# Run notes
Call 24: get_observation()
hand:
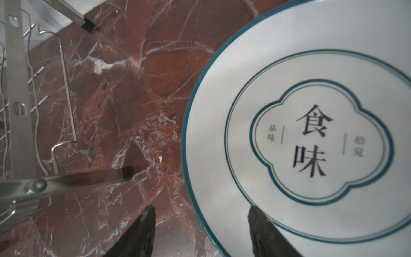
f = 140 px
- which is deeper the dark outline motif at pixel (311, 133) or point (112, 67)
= point (112, 67)
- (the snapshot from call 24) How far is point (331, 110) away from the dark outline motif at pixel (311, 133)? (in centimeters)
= 2
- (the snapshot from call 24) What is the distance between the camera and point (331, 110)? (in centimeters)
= 11
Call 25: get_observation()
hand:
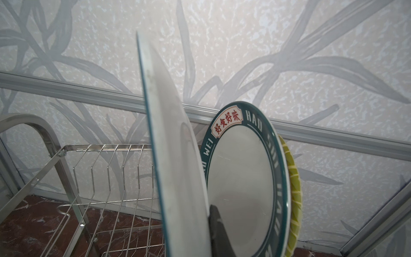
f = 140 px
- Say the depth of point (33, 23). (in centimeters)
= 32
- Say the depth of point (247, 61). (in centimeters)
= 31
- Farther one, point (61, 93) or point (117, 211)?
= point (117, 211)
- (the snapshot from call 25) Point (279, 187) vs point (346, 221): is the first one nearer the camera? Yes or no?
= Yes.
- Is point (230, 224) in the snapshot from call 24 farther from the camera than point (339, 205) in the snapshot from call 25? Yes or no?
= No.
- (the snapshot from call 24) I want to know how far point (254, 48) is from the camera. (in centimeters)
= 12
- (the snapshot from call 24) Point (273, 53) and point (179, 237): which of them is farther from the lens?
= point (179, 237)
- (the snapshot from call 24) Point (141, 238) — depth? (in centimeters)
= 7
